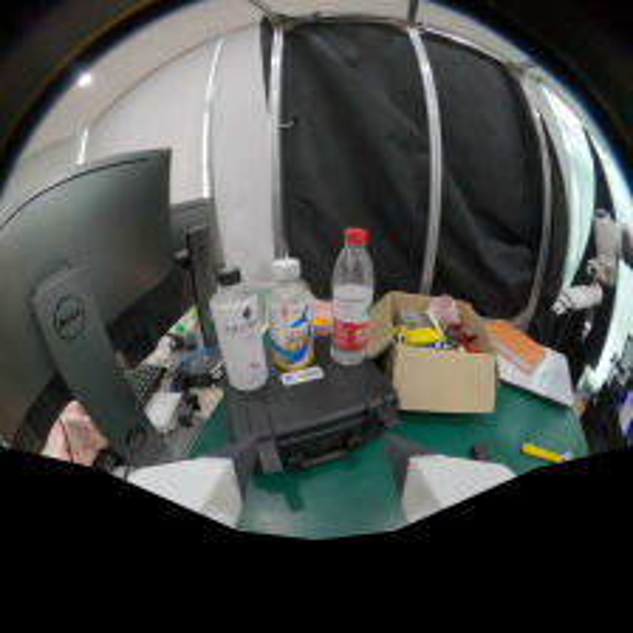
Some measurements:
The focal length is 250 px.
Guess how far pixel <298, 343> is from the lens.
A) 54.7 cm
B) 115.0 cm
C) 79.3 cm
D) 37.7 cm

D

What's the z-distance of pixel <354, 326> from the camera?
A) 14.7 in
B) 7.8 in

A

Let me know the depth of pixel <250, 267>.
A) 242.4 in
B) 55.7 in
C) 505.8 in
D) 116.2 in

B

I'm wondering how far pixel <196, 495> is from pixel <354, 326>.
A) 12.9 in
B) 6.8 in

A

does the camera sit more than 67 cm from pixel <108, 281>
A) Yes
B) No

B

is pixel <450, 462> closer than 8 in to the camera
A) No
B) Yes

B

